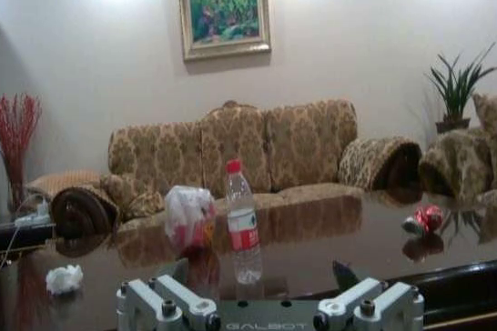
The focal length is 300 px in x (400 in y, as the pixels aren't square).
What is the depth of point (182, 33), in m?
2.67
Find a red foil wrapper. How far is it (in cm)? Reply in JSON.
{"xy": [428, 215], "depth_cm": 78.9}
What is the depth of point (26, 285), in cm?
84.4
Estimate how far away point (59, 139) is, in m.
2.67
